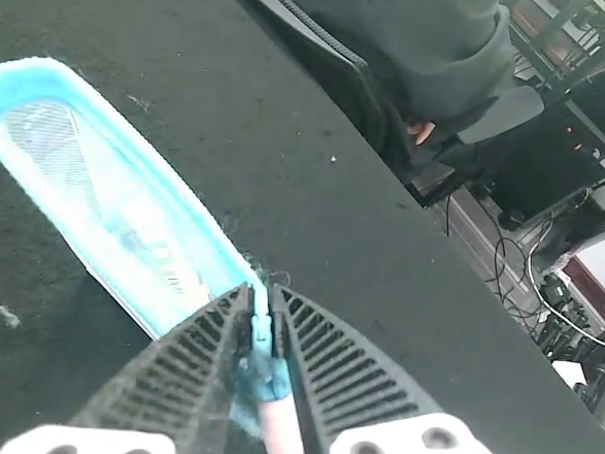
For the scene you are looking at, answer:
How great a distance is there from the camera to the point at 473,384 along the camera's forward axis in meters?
0.386

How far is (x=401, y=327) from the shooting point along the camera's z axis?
1.259 ft

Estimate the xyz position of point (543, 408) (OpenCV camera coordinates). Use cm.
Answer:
(20.8, 15.6, 40.2)

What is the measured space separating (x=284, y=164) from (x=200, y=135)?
76 millimetres

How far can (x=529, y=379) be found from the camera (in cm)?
40.9

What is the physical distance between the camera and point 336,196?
418 millimetres

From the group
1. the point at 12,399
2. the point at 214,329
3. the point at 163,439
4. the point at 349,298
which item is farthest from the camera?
the point at 349,298

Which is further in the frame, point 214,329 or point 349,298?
point 349,298

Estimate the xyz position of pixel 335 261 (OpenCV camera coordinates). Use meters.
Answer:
(0.028, 0.029, 0.388)

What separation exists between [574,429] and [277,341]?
15.77 inches

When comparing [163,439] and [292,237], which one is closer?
[163,439]

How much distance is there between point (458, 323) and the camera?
0.406 meters

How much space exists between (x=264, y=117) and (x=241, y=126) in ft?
0.087

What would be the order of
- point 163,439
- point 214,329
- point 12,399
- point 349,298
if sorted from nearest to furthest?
point 163,439 < point 214,329 < point 12,399 < point 349,298

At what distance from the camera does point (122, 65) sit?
0.393 metres

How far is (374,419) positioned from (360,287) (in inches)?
11.86

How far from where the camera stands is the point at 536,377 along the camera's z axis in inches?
16.28

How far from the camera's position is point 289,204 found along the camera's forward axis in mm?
395

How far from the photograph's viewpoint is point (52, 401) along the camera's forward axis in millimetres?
275

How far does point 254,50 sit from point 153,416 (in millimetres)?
428

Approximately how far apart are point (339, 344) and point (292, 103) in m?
0.368

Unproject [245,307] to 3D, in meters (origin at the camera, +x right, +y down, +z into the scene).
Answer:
(-0.015, 0.022, 0.126)

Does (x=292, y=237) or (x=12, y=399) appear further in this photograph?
(x=292, y=237)
